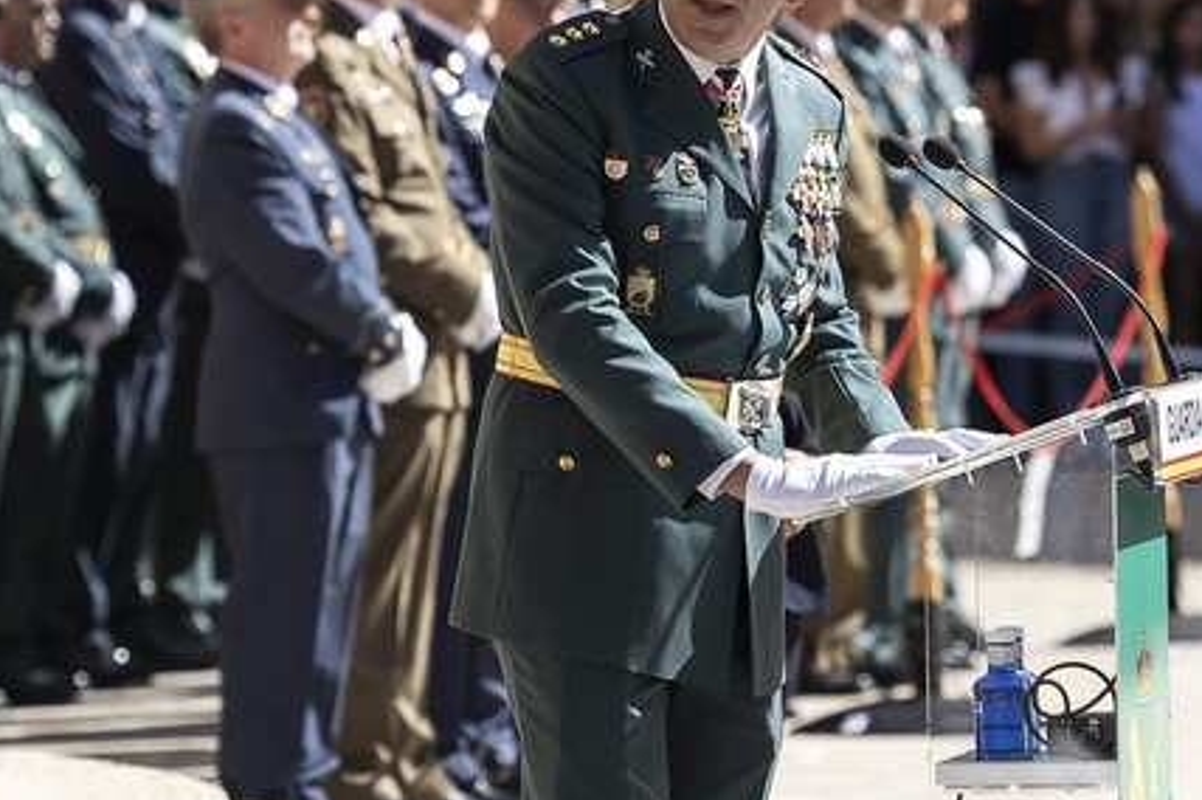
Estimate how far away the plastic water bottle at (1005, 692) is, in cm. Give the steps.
Edge pixels: (1002, 625), (1006, 761)
Physical span ≈ 15.3 cm
Apparent span = √((1006 − 1002)² + (761 − 625)²) = 136 px
Focal length ≈ 7650 px
Distance from the camera = focal length × physical span ÷ apparent span = 7650 × 15.3 ÷ 136 = 860.6 cm
